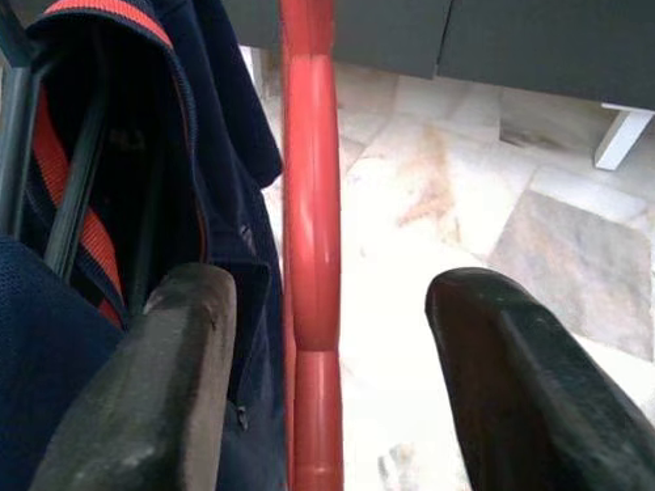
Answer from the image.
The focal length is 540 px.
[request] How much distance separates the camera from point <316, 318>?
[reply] It's roughly 8.4cm from the lens.
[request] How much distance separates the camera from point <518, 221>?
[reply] It's roughly 96.4cm from the lens.
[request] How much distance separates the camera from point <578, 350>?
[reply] It's roughly 6.7cm from the lens.
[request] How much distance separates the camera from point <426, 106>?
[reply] It's roughly 109.8cm from the lens.
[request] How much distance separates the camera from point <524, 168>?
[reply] It's roughly 101.8cm from the lens.
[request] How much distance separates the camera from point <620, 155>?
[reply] It's roughly 97.6cm from the lens.
